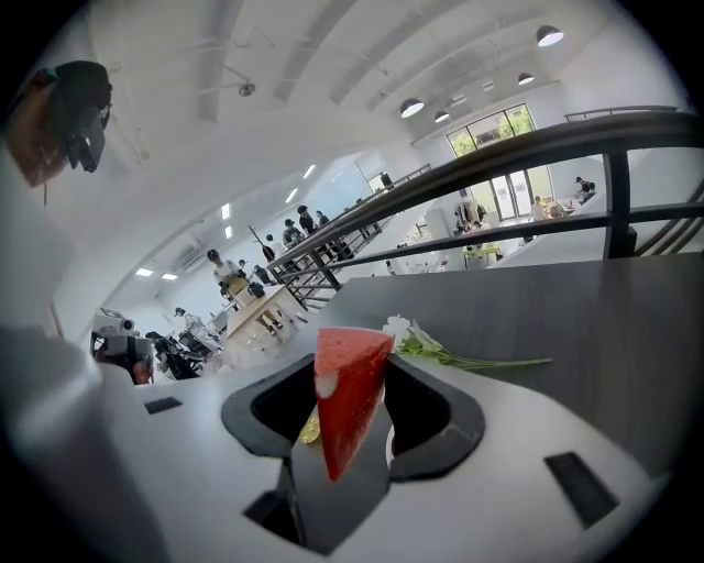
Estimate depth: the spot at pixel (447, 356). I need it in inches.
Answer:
9.5 inches, roughly.
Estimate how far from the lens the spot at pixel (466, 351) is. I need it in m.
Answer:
Roughly 0.254 meters from the viewpoint.
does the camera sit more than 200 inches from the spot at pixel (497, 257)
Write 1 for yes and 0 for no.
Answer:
0
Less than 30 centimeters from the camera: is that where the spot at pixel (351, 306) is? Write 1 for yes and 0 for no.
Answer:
0
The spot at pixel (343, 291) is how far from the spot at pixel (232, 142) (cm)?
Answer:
Straight line: 245.9 centimeters.
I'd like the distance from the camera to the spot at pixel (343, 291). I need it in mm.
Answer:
That's 723 millimeters.
